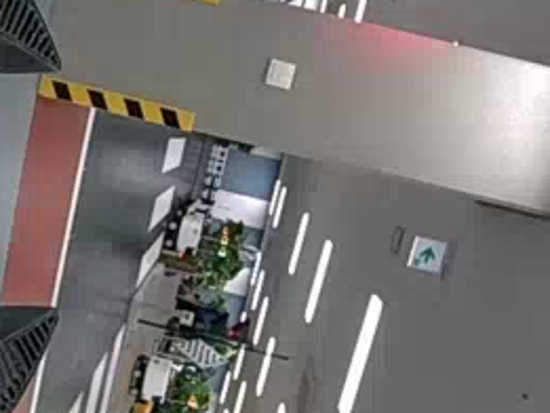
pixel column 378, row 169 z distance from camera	90.6 inches
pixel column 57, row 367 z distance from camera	150.6 inches
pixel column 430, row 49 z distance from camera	88.6 inches
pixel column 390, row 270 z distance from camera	173.7 inches
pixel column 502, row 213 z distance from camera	115.4 inches
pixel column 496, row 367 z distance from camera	104.4 inches
